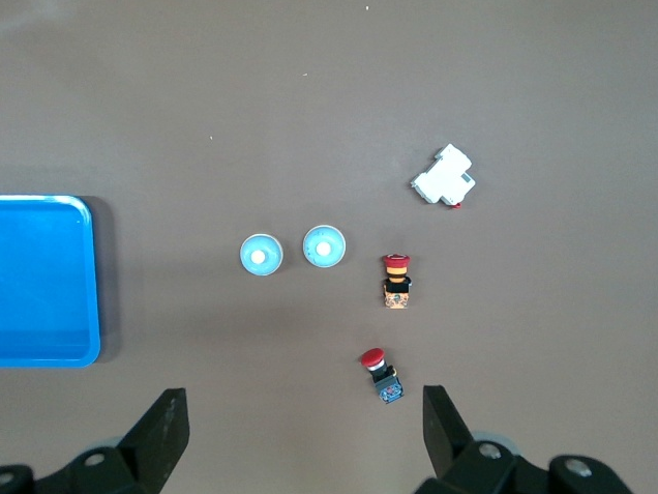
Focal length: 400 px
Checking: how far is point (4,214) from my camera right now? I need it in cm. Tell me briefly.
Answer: The photo places point (4,214) at a depth of 61.4 cm.
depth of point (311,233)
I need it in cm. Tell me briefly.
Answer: Measured from the camera, point (311,233) is 58.9 cm away.
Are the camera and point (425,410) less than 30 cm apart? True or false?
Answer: true
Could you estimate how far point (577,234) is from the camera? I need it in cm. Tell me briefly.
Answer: In camera coordinates, point (577,234) has a depth of 59.8 cm.
